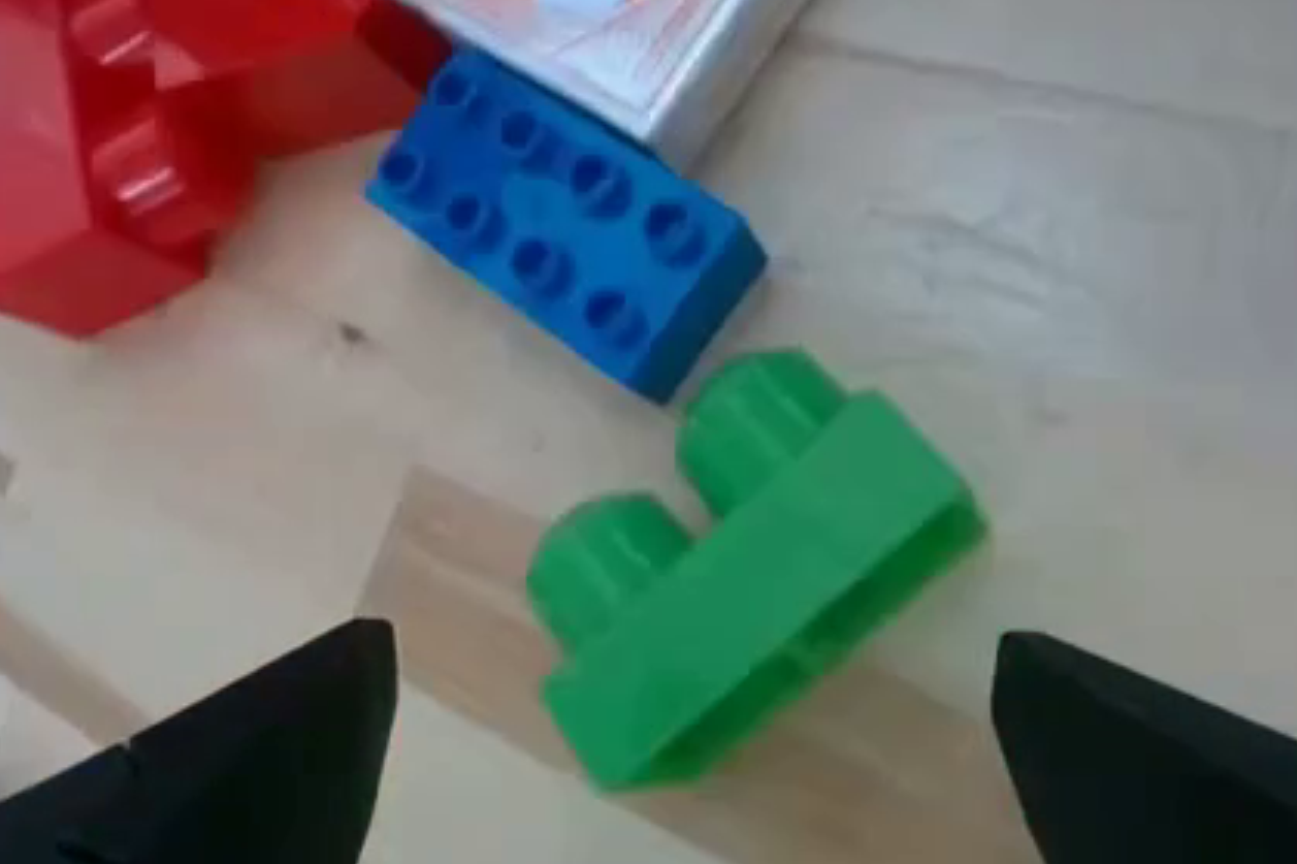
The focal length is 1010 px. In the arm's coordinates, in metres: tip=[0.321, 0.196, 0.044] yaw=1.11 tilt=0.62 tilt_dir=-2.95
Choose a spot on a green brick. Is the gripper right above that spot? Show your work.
Green brick: pixel (756, 568)
Where the gripper would land: (759, 659)
Gap right in the picture ~ 0.000 m
Gap up in the picture ~ 0.011 m
Picture right, in the arm's axes = (cos(yaw), sin(yaw)) = (cos(1.11), sin(1.11)) = (0.445, 0.896)
Picture up, in the arm's axes = (-sin(yaw), cos(yaw)) = (-0.896, 0.445)
Move = gap right * picture right + gap up * picture up = 0.000 * (0.445, 0.896) + 0.011 * (-0.896, 0.445) = (-0.010, 0.005) m
Target = tip + move = (0.321, 0.196) + (-0.010, 0.005) = (0.311, 0.201) m
Length of the move = sqrt((-0.010)**2 + 0.005**2) = 0.011 m
Lined up (within 0.02 m)? 0.011 < 0.02, so yes
